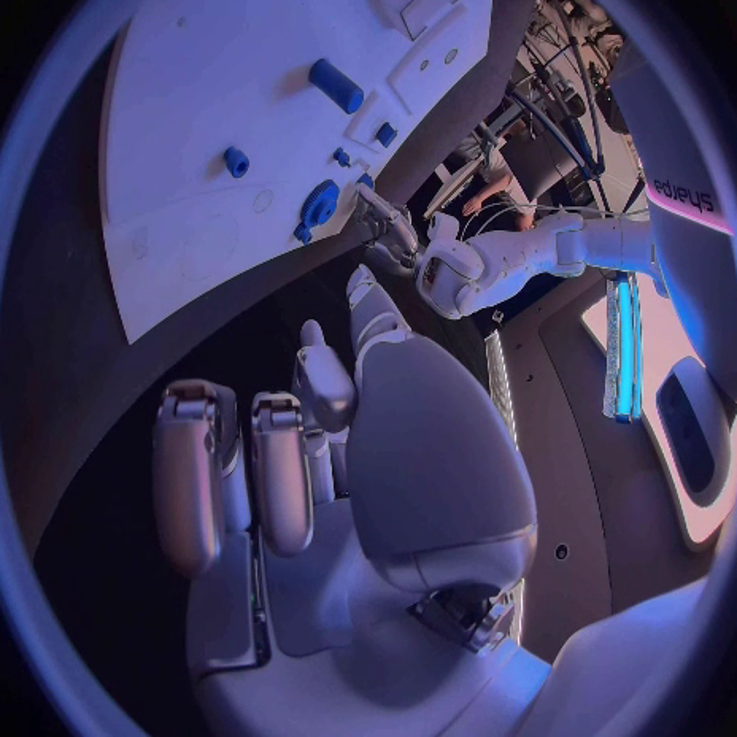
Looking at this photo, would you say pixel [242, 232] is nearer to the camera than pixel [488, 367]?
Yep

Looking at this photo, would you say pixel [226, 172] is nearer to the camera than pixel [343, 138]?
Yep

Looking at this photo, would you say pixel [307, 142] is nearer to the camera than pixel [537, 366]?
Yep

